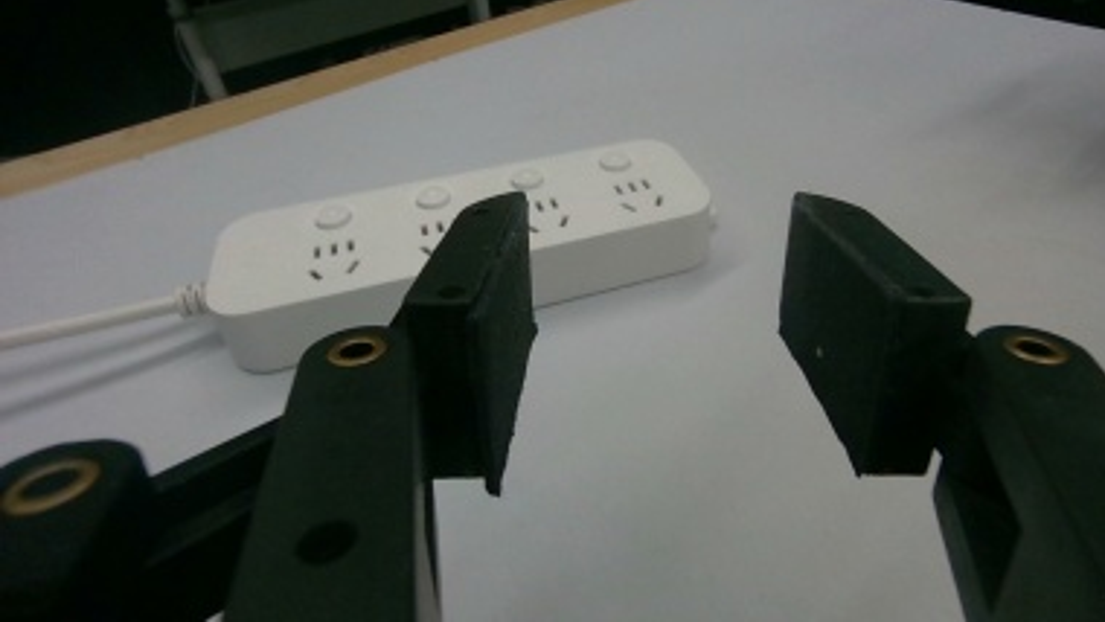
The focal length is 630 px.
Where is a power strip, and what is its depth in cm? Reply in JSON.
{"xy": [318, 263], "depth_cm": 24.5}
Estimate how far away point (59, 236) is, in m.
0.316
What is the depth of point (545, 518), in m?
0.196
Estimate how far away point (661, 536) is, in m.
0.192
